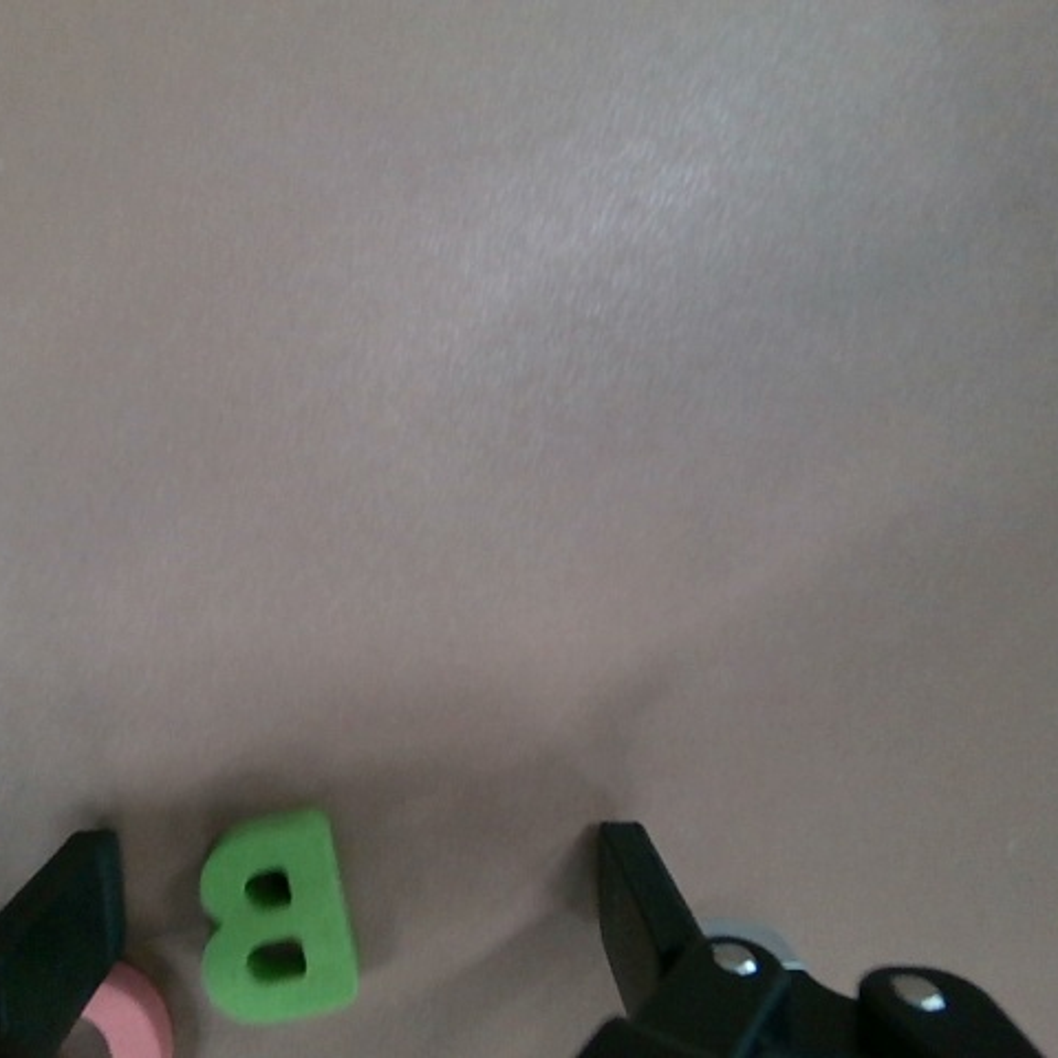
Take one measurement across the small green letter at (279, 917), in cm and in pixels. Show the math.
Actual span ≈ 2.2 cm
Edge pixels: (214, 931), (345, 905)
Span in the image = √((345 − 214)² + (931 − 905)²) = 134 px
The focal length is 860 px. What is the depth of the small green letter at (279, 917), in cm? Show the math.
Depth = focal length × actual span / span in the image = 860 × 2.2 / 134 = 14.1 cm
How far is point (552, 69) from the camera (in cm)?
14.8
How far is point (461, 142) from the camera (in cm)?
14.7
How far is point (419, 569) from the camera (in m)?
0.147
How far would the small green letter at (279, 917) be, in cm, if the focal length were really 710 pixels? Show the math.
Depth = focal length × actual span / span in the image = 710 × 2.2 / 134 = 11.7 cm
